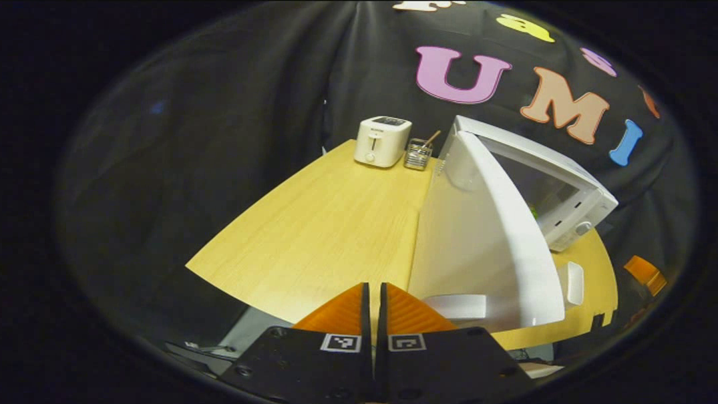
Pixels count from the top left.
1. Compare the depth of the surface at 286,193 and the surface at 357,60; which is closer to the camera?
The surface at 286,193.
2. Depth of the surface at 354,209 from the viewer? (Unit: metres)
~0.470 metres.
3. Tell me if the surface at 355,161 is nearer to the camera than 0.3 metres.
No.
